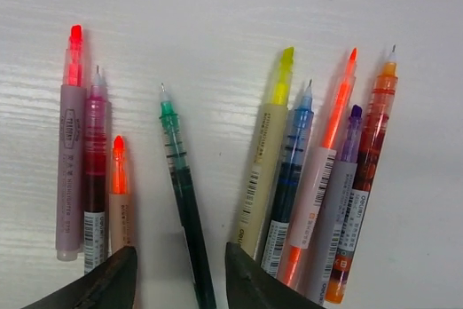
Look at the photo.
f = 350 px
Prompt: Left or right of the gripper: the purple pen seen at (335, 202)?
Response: Right

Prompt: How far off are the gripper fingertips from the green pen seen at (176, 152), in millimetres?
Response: 46 mm

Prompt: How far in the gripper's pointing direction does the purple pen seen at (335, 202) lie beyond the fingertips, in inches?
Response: 1.0 in

